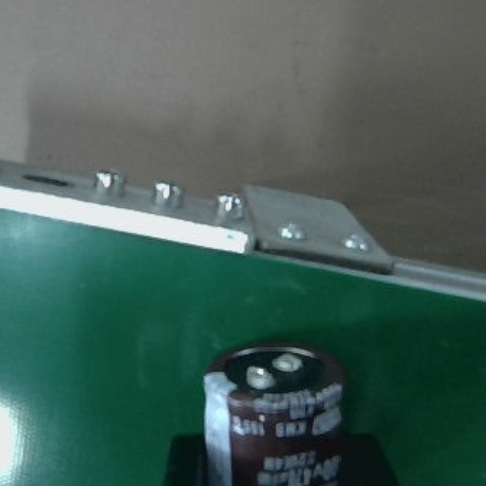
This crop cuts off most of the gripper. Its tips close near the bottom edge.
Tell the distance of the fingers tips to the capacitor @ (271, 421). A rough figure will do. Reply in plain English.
Measured from the fingertips, the capacitor @ (271, 421) is 0.04 m away.
